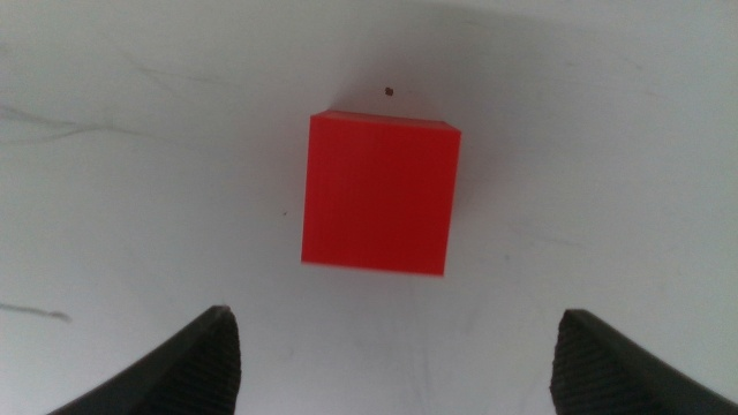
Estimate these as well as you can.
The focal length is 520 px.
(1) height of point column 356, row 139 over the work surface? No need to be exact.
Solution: It's 0.05 m up.
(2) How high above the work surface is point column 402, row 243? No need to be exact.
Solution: It's 0.05 m up.
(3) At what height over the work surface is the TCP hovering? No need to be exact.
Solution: The drop is 0.10 m.
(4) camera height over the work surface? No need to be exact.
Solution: It's 0.22 m up.
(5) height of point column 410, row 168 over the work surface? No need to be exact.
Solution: It's 0.05 m up.
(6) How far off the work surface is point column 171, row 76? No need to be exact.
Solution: Its height is 0.00 m.
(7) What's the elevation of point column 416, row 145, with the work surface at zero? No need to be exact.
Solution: It's 0.05 m up.
